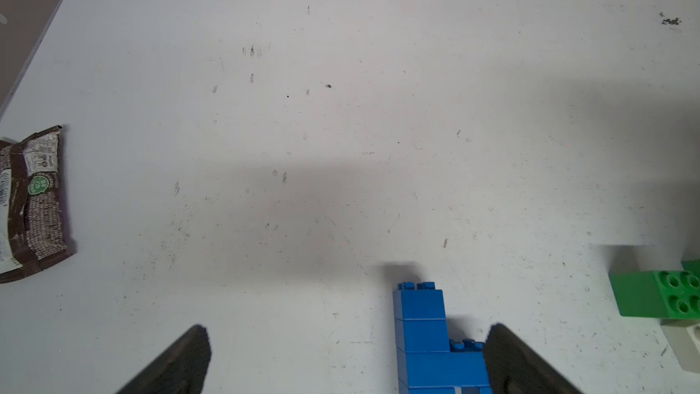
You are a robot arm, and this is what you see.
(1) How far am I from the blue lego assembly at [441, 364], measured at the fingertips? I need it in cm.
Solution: 13.5
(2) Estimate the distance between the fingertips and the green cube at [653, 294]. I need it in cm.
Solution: 26.7
